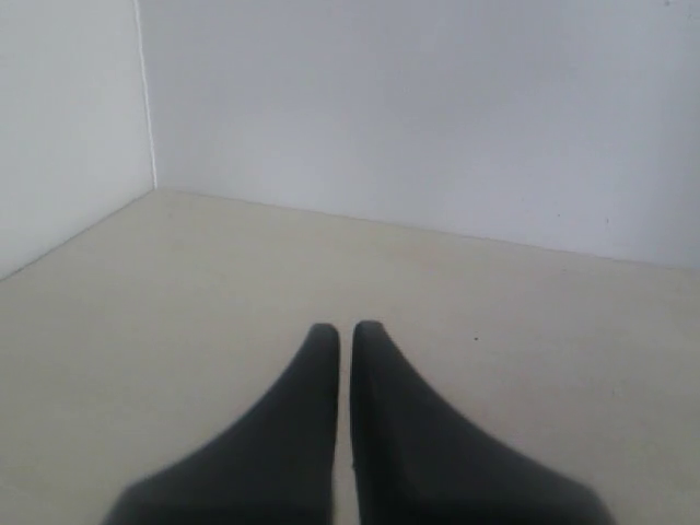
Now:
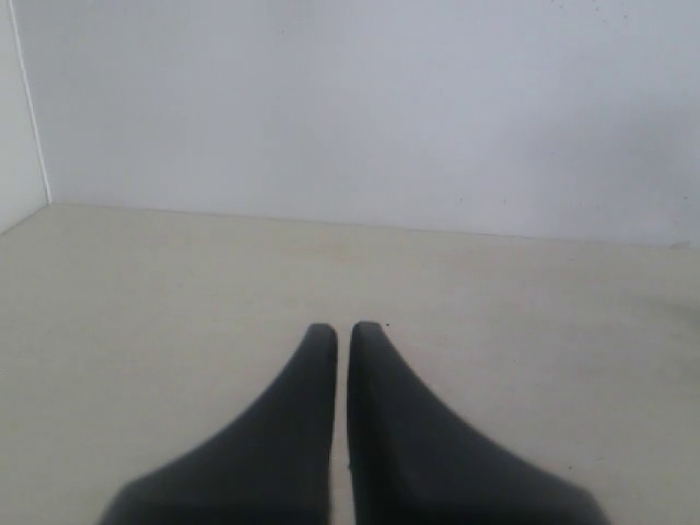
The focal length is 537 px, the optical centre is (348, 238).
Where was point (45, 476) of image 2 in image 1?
[143, 445]
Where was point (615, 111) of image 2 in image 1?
out of view
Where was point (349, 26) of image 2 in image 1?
[458, 34]
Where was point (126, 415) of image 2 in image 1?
[218, 396]
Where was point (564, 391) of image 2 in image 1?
[664, 431]
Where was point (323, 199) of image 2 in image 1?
[412, 205]
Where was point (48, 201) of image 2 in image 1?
[154, 186]
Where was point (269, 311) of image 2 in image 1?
[354, 311]
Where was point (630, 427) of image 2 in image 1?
out of view
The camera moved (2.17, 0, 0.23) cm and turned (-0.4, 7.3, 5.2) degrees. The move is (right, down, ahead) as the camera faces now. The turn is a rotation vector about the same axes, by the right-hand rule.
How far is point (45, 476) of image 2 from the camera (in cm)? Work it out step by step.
In image 1: (143, 445)
Lens distortion: small
Without the rotation = (143, 445) rotated by (0.4, -7.3, -5.2) degrees = (82, 474)
Disparity in x = 82 - 45 = 37 px
Pixels from centre = 82 - 348 = -266 px
Depth = (focal length · move right - pixels from centre · move ahead) / disparity = (537 · 2.17 - (-266) · 0.23) / 37 = (1165.29 - (-61.18)) / 37 = 1226.47 / 37 = 33.1 cm
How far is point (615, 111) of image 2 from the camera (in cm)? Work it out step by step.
In image 1: out of view, so can't triangulate
Estimated depth ≈ 60.2 cm
